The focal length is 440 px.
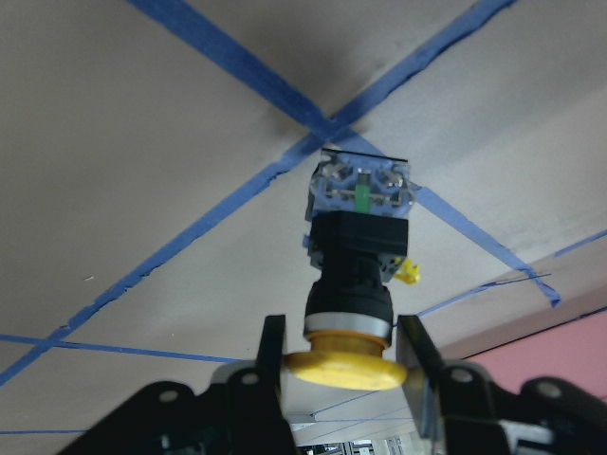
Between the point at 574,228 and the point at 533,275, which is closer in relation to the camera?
the point at 574,228

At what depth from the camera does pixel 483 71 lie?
16.2 cm

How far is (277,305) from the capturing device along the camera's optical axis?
31.0 cm

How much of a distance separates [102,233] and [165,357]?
0.187 m

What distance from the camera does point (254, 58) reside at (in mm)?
139

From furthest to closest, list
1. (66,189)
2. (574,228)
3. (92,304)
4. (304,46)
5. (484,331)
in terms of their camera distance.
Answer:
(484,331) > (574,228) > (92,304) > (66,189) > (304,46)

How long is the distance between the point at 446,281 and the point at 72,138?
0.267 metres

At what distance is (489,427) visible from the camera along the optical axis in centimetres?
8.1

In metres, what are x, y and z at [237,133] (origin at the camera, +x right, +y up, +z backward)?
(-0.027, 0.034, -0.165)

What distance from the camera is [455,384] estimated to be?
0.340 feet

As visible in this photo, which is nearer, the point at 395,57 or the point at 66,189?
the point at 395,57

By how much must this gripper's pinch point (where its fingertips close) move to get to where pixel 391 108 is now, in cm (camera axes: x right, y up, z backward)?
(1.9, 8.3, -1.0)

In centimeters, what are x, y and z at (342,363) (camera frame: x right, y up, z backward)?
(0.9, -4.1, -13.3)

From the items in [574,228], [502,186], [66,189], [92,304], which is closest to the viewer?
[66,189]

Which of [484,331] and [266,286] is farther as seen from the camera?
[484,331]

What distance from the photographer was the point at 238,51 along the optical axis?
0.136 metres

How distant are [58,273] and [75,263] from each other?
14 millimetres

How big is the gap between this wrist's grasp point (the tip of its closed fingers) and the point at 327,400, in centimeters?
53.3

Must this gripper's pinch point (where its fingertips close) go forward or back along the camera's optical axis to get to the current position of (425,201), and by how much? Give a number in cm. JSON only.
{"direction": "forward", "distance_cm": 7.2}

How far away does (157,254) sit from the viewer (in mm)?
225

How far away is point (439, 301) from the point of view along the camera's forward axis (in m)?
0.371

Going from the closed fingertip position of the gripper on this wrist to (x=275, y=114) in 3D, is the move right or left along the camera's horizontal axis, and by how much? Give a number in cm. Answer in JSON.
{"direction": "left", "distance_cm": 2.4}

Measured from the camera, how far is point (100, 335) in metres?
0.295

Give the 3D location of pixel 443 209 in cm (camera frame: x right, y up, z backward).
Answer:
(7.2, 0.9, -24.2)

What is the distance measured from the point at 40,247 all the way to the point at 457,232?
0.731 feet

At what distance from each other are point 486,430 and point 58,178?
164mm

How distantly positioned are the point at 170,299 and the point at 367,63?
18.8 centimetres
